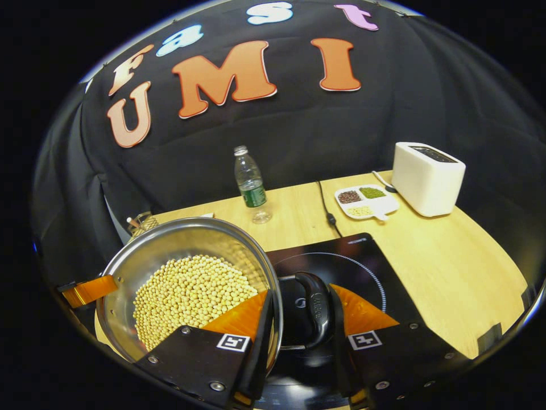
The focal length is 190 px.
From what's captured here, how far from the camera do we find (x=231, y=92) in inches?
19.27

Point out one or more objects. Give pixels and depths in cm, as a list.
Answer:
- induction cooktop (352, 267): 24.7 cm

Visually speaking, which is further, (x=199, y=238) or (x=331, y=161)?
(x=331, y=161)

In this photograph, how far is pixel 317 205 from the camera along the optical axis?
50.3 centimetres

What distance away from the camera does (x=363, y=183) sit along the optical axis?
0.540 metres

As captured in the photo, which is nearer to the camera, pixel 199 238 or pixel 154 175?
pixel 199 238

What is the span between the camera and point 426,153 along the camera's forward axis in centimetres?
30.6

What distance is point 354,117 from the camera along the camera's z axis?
1.738 feet

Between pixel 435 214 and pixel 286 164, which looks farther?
pixel 286 164

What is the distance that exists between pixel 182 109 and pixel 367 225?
0.714 m

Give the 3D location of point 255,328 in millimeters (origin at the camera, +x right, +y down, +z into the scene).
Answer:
(-13, 80, 82)

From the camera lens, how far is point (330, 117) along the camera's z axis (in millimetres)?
539

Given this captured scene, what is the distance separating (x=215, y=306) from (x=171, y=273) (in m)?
0.100

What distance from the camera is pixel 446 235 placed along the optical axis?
0.256 m

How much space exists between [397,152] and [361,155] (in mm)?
226

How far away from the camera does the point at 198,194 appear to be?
2.313 ft

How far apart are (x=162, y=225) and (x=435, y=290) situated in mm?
455

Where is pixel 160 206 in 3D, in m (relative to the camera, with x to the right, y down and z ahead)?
(-0.530, 0.007, 0.734)
